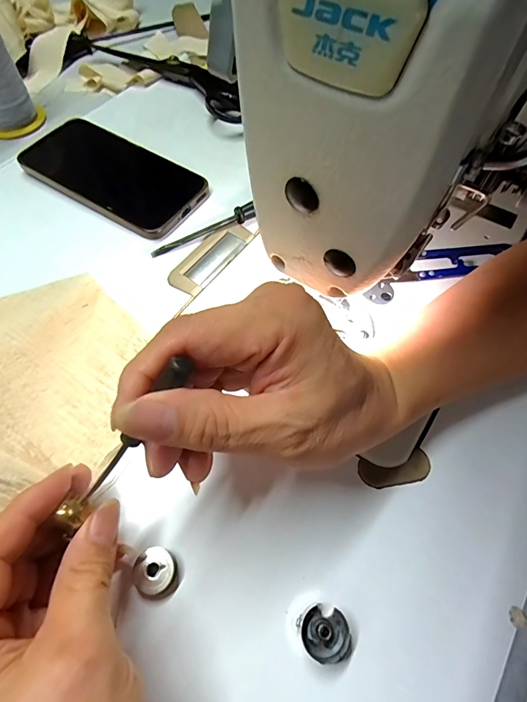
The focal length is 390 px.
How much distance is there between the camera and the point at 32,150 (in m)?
0.346

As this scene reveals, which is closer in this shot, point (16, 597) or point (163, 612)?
point (16, 597)

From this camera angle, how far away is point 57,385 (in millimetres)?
250

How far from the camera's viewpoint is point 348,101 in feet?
0.393

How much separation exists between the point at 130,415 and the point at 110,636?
0.086m

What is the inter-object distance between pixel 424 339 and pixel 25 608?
22.0cm

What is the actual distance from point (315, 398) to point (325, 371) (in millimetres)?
11

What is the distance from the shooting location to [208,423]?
139 millimetres

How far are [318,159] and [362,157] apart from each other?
1.7cm

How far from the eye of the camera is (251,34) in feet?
0.403

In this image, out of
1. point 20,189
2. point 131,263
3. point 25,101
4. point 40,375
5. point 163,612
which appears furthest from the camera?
point 25,101

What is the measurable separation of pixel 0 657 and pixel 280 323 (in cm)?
14.8

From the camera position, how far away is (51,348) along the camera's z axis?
0.254 meters

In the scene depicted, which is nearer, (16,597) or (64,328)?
(16,597)

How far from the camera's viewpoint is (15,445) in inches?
8.54

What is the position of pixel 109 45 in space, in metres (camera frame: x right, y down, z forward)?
(-0.167, -0.332, 0.426)

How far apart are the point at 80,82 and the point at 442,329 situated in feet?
1.527

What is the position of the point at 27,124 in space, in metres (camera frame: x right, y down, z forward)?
(-0.237, -0.227, 0.394)

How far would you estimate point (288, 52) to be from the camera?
12.0 cm

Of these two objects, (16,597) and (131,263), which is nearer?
(16,597)

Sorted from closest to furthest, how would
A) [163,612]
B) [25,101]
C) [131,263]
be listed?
[163,612], [131,263], [25,101]

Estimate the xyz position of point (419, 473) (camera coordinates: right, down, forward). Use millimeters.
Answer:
(90, 71, 227)

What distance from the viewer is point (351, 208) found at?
14.9cm
